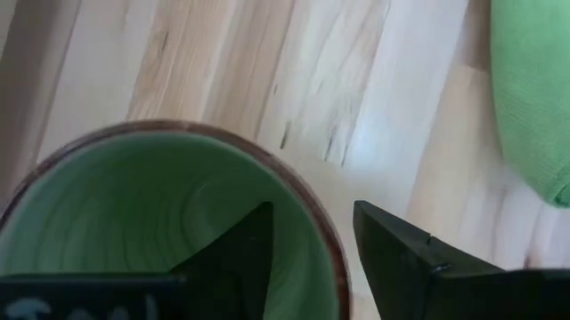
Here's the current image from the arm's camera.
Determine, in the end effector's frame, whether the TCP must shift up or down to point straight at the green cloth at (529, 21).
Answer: It's up.
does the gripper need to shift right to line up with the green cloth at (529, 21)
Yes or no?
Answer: Yes.
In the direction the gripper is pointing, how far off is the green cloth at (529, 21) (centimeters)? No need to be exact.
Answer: Estimated 7 centimeters.
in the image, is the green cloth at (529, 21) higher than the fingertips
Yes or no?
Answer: Yes.
